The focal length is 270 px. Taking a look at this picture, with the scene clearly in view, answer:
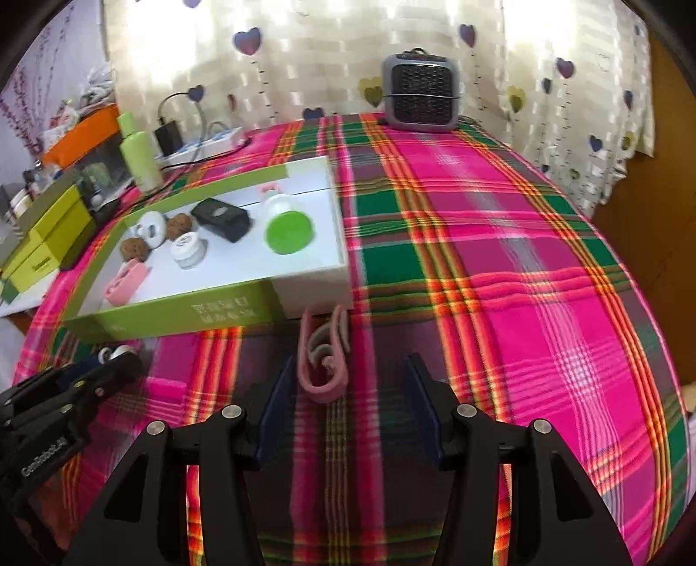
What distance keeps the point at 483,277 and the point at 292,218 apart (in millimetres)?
131

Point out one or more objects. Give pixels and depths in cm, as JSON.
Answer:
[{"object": "pink clip", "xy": [324, 353], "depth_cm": 13.3}]

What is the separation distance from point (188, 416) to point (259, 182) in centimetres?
20.2

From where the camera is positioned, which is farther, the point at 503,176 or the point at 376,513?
the point at 503,176

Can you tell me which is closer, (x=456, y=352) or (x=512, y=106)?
(x=456, y=352)

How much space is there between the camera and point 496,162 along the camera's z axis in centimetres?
27.8

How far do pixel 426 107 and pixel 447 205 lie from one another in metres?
0.229

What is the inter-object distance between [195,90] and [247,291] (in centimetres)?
62.2

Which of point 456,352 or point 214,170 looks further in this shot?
point 214,170

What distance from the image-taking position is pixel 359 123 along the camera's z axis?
0.403 m

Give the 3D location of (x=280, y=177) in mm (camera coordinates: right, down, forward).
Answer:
(-60, -106, 226)

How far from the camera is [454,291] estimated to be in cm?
15.3

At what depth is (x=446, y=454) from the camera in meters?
0.062

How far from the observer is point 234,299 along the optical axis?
0.433 feet

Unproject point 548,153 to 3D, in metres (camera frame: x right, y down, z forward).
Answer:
(0.574, -0.392, 0.520)

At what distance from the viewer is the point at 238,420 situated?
71mm

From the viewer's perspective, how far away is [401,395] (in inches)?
4.66

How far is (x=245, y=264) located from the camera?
0.186 m
